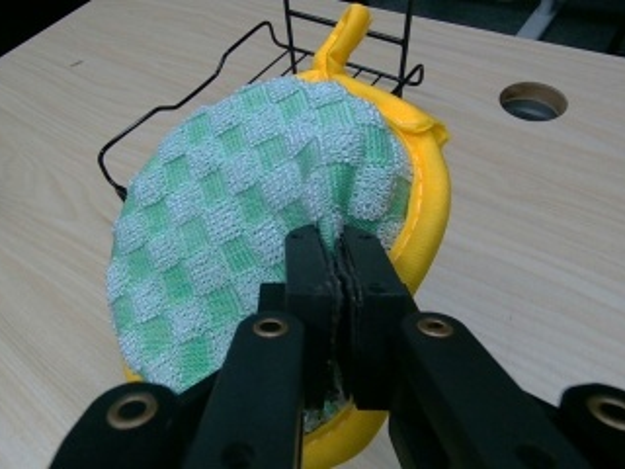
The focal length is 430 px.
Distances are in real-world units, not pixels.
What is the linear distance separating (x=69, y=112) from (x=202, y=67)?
13.9cm

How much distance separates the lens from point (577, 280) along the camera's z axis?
0.255 meters

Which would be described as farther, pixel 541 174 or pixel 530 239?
pixel 541 174

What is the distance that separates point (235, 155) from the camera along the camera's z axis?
0.133 m

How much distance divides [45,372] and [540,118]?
0.404 metres

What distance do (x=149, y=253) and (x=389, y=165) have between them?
0.083m

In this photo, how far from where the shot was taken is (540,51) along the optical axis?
38.4 centimetres

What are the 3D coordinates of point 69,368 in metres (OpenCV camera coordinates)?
(-0.149, 0.082, 0.251)

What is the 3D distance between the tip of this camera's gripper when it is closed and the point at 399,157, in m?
0.036

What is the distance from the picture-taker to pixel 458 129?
33.7 centimetres

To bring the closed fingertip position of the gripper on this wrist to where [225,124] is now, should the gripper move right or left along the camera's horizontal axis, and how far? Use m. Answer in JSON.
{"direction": "left", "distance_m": 0.033}

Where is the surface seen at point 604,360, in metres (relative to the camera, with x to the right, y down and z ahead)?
(0.152, 0.066, 0.228)

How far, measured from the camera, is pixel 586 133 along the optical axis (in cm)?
32.1

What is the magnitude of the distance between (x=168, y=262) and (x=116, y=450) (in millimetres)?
88

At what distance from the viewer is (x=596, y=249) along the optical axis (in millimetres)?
266

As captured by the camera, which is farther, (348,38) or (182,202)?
(348,38)

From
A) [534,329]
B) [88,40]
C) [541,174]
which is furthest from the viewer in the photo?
[88,40]

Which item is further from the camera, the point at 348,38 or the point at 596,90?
the point at 596,90

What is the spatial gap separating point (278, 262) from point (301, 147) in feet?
0.109

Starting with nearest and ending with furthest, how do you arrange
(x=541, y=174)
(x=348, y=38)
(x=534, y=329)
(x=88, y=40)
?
(x=348, y=38), (x=534, y=329), (x=541, y=174), (x=88, y=40)

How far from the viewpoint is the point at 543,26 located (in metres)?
1.392

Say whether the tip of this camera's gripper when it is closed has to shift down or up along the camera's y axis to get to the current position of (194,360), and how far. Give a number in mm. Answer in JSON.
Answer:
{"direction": "down", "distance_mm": 29}

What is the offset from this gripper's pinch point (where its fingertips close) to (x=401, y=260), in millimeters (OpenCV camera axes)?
(22, 1, 6)

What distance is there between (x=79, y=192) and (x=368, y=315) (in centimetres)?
33.6

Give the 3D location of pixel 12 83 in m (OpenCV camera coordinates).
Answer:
(-0.333, -0.168, 0.450)

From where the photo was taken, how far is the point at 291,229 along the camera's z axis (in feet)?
0.353

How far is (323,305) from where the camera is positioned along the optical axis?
0.077 m
